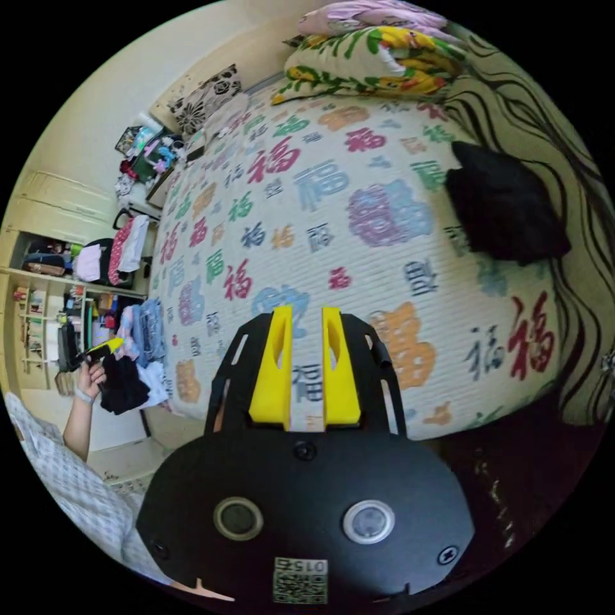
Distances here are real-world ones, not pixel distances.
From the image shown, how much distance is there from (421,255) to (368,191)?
177mm

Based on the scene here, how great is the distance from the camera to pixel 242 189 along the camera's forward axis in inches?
18.55

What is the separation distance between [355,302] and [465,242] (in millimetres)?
249

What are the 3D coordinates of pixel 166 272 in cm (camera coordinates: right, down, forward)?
(-63.0, -17.1, 63.0)

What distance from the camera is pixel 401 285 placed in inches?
11.41

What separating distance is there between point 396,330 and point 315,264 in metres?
0.20

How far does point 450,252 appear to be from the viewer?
0.26m

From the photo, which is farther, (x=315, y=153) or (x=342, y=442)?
(x=315, y=153)

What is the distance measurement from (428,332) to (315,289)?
222 mm

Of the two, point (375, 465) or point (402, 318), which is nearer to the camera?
point (375, 465)

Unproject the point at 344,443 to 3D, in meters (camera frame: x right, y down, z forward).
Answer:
(0.011, 0.041, 0.046)

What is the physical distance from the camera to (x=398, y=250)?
0.965 ft

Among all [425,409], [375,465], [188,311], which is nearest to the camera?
[375,465]

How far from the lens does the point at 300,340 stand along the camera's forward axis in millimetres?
351

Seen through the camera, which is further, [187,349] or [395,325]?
[187,349]

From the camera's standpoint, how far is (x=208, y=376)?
450 millimetres

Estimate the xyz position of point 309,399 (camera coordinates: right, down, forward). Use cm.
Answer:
(-0.2, 17.4, 33.4)

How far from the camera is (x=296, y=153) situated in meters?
0.41

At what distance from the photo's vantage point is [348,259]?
327 millimetres

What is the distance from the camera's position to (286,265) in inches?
14.84

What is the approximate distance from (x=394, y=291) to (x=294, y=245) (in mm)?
225

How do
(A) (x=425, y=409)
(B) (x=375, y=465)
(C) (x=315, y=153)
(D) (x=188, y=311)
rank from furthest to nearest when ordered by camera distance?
(D) (x=188, y=311) > (C) (x=315, y=153) > (A) (x=425, y=409) > (B) (x=375, y=465)

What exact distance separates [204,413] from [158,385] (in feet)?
0.95
